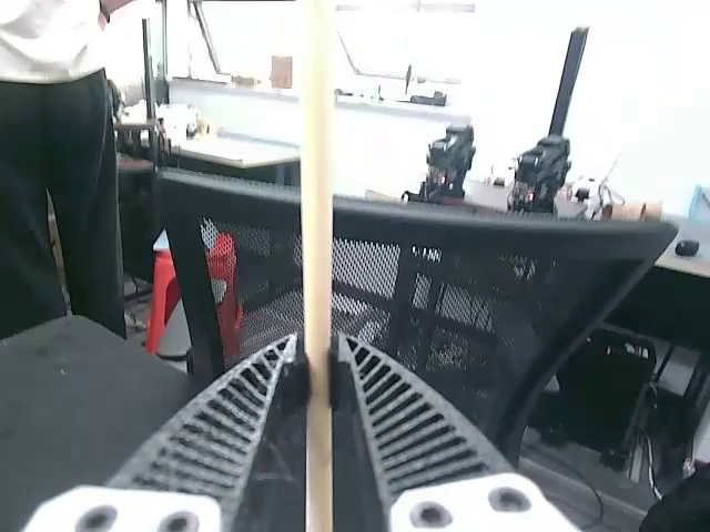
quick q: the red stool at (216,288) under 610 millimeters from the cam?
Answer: Yes
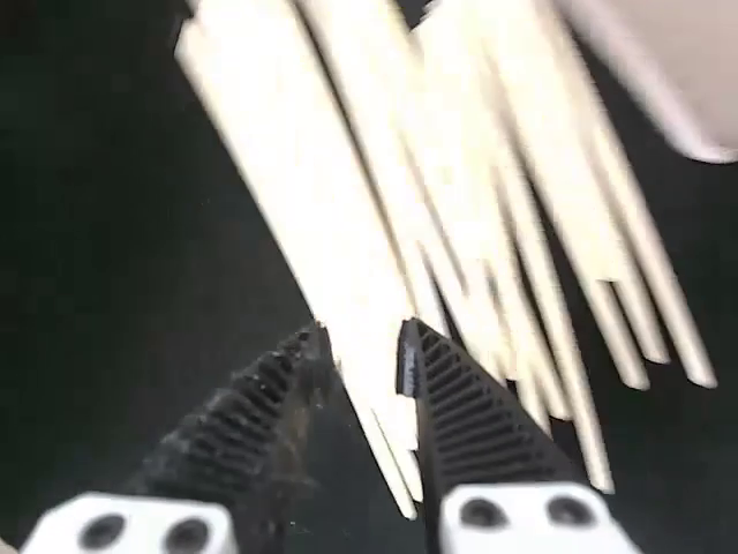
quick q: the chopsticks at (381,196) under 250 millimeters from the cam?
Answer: Yes
